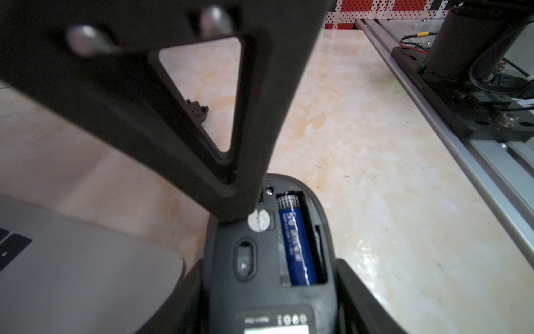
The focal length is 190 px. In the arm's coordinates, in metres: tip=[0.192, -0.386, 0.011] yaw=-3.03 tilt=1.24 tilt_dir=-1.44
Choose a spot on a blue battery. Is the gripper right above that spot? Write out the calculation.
Blue battery: pixel (294, 246)
Going straight down, the gripper lands at: (269, 271)
Offset right in the picture ≈ 0.012 m
Offset up in the picture ≈ 0.003 m
Picture right, in the arm's axes = (cos(yaw), sin(yaw)) = (cos(-3.03), sin(-3.03)) = (-0.994, -0.111)
Picture up, in the arm's axes = (-sin(yaw), cos(yaw)) = (0.111, -0.994)
Move = offset right × picture right + offset up × picture up = 0.012 × (-0.994, -0.111) + 0.003 × (0.111, -0.994) = (-0.012, -0.004) m
Goal = tip + move = (0.192, -0.386) + (-0.012, -0.004) = (0.180, -0.390) m
Distance to move = √((-0.012)² + (-0.004)²) = 0.013 m
Lined up (within 0.02 m)? 0.013 < 0.02, so yes
